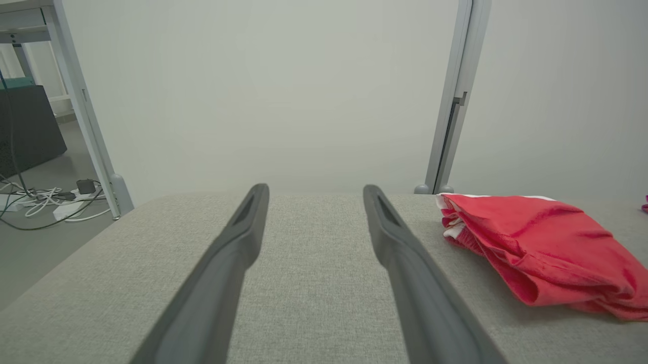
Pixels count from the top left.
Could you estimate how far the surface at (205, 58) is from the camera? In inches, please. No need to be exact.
The camera is 25in from the surface at (205, 58).

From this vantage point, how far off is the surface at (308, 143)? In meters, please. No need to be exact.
Somewhere near 0.72m.

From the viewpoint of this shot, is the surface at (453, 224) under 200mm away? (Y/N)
N.

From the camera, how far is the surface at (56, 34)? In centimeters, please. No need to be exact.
Approximately 64cm.

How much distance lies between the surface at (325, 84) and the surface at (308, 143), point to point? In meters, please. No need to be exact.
Roughly 0.17m.

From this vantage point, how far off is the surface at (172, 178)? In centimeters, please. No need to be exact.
The depth is 81cm.

